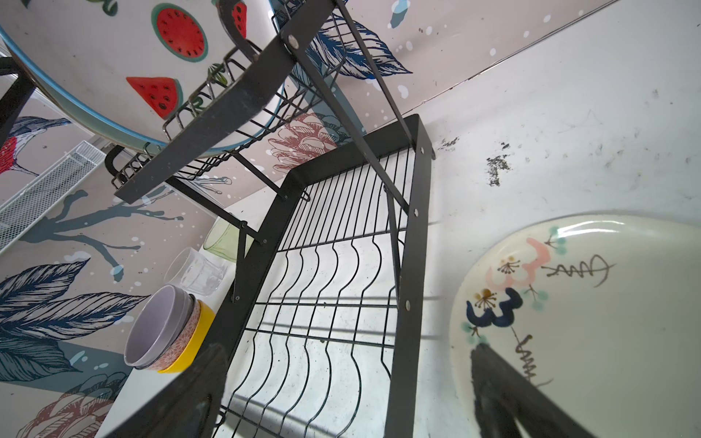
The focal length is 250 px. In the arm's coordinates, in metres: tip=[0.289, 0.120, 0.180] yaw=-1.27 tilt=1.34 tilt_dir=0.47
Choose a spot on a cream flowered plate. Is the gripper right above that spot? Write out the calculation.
Cream flowered plate: pixel (580, 298)
Where the gripper would land: (471, 423)
Gap right in the picture ≈ 0.107 m
Gap up in the picture ≈ 0.060 m
Picture right, in the arm's axes = (cos(yaw), sin(yaw)) = (cos(-1.27), sin(-1.27)) = (0.296, -0.955)
Picture up, in the arm's axes = (-sin(yaw), cos(yaw)) = (0.955, 0.296)
Move = gap right × picture right + gap up × picture up = 0.107 × (0.296, -0.955) + 0.060 × (0.955, 0.296) = (0.089, -0.084) m
Goal = tip + move = (0.289, 0.120) + (0.089, -0.084) = (0.378, 0.036) m
Distance to move = √(0.089² + (-0.084)²) = 0.122 m
Lined up (within 0.02 m)? 0.122 ≥ 0.02, so no
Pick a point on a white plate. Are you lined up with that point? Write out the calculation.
White plate: pixel (81, 47)
Where the gripper would land: (471, 423)
Gap right in the picture ≈ -0.107 m
Gap up in the picture ≈ 0.157 m
Picture right, in the arm's axes = (cos(yaw), sin(yaw)) = (cos(-1.27), sin(-1.27)) = (0.296, -0.955)
Picture up, in the arm's axes = (-sin(yaw), cos(yaw)) = (0.955, 0.296)
Move = gap right × picture right + gap up × picture up = -0.107 × (0.296, -0.955) + 0.157 × (0.955, 0.296) = (0.118, 0.149) m
Goal = tip + move = (0.289, 0.120) + (0.118, 0.149) = (0.407, 0.269) m
Distance to move = √(0.118² + 0.149²) = 0.190 m
Lined up (within 0.02 m)? 0.190 ≥ 0.02, so no
